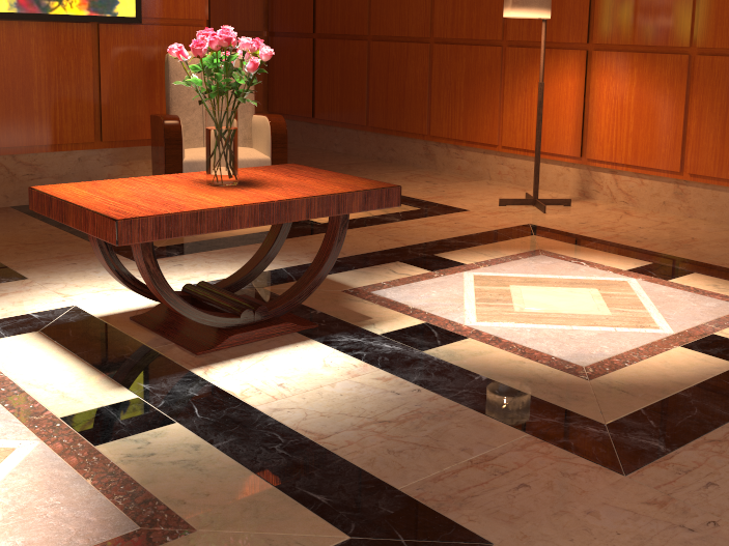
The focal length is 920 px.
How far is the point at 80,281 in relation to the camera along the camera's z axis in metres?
4.17

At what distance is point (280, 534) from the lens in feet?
7.08

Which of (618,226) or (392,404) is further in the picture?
(618,226)

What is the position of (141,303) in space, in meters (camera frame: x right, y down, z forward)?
(-0.91, 0.12, 3.86)

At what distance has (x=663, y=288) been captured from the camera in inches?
164

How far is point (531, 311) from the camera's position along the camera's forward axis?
381 centimetres

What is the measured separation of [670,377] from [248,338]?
1.49m

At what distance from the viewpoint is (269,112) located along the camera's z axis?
9.34 m

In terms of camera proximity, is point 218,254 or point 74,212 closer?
point 74,212

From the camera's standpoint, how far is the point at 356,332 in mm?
3530

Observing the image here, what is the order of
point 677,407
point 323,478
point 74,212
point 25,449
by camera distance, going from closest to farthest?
point 323,478 → point 25,449 → point 677,407 → point 74,212

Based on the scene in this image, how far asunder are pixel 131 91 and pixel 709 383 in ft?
14.2

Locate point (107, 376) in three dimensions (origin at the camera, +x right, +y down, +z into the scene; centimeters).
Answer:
(-83, 33, 308)

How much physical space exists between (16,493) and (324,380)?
1020 mm

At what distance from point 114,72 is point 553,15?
9.92 feet

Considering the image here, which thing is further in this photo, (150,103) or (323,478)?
(150,103)

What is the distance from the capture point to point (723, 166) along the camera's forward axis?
18.1 ft

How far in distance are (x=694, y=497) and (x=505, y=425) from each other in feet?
1.95

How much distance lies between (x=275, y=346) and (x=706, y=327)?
170 centimetres

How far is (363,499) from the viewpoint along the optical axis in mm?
2304

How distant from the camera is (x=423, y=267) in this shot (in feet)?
14.7

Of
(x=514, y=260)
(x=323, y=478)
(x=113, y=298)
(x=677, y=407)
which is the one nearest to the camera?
(x=323, y=478)

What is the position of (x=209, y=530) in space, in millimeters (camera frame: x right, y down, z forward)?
(-346, 580, 2172)
